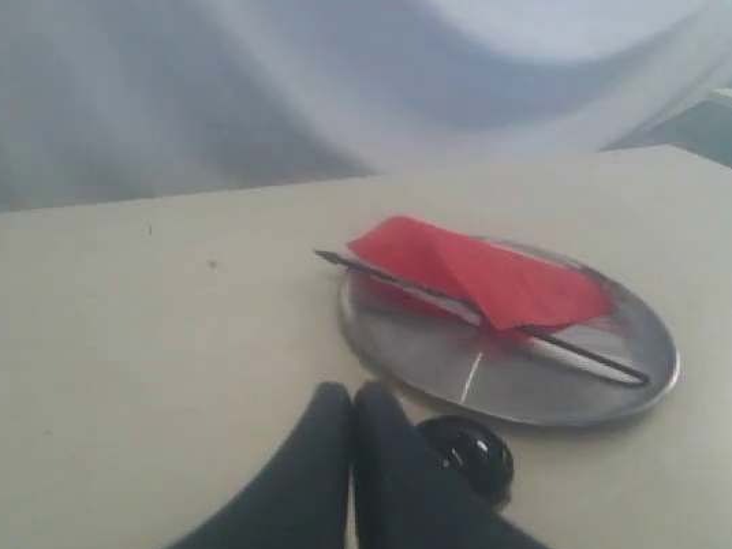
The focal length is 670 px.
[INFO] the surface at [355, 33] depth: 116.0 cm
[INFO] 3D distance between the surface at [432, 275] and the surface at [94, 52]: 67.7 cm
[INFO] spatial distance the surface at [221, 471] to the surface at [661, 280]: 49.5 cm
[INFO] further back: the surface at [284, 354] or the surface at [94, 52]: The surface at [94, 52]
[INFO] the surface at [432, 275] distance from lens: 57.6 cm
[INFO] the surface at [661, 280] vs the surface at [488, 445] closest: The surface at [488, 445]
